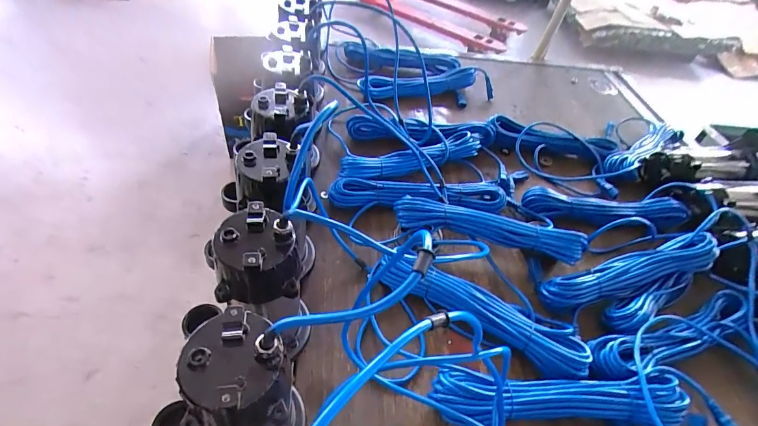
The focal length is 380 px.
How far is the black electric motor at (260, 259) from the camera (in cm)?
42.1
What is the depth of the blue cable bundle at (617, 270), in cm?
67.7
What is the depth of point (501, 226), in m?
0.673
